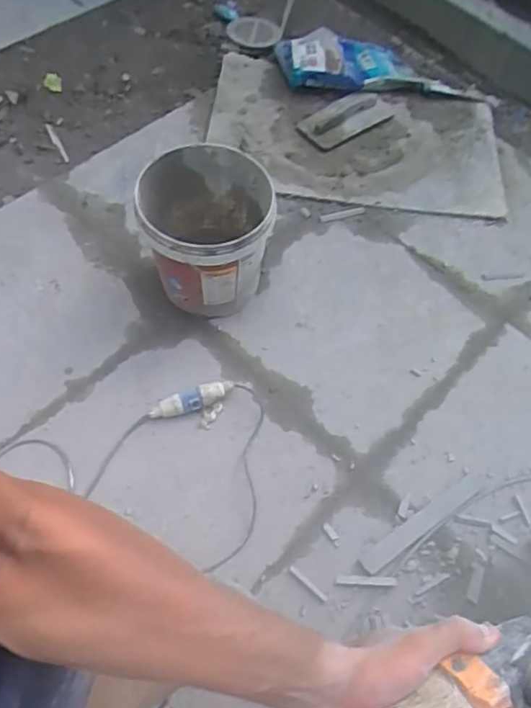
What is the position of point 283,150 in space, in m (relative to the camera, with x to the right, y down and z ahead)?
(0.048, -0.537, 1.528)

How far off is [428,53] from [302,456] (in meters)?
1.341

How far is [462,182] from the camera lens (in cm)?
150.1

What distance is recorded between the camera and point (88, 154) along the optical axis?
159.1 cm

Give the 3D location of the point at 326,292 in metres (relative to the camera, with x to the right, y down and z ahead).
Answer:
(0.146, -0.148, 1.398)

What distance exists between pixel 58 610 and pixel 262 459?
3.089ft

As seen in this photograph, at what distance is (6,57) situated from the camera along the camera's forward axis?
175.8 cm

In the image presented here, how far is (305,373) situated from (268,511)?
324mm

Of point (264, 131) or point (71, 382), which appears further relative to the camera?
point (264, 131)

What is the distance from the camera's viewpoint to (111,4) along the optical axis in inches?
66.52

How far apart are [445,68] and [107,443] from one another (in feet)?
5.061

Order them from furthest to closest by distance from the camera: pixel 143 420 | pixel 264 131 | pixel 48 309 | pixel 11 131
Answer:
pixel 11 131
pixel 264 131
pixel 48 309
pixel 143 420

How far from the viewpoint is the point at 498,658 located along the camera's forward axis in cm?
38.4

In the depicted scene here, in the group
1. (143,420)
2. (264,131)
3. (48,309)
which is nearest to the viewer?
(143,420)

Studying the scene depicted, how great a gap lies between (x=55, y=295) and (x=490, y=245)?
1092 millimetres

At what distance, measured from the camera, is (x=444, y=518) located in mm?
1190

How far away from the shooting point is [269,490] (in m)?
1.220

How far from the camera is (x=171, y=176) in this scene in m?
1.268

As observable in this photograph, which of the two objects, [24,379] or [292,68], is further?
[292,68]

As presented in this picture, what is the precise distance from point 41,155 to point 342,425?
115.2cm

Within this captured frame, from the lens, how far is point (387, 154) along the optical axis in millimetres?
1529

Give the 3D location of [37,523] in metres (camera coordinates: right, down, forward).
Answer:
(-0.123, 0.091, 0.312)
